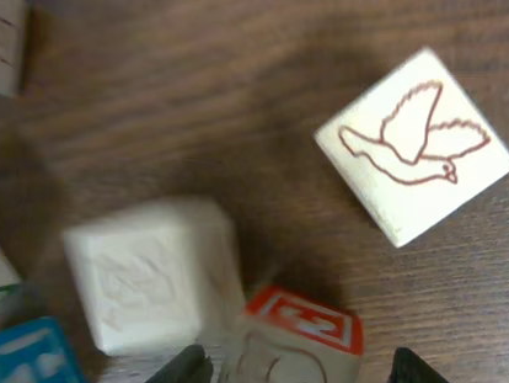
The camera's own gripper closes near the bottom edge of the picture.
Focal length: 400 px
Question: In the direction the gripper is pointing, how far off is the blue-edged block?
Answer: Roughly 1.7 cm.

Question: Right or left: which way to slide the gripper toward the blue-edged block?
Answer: Left.

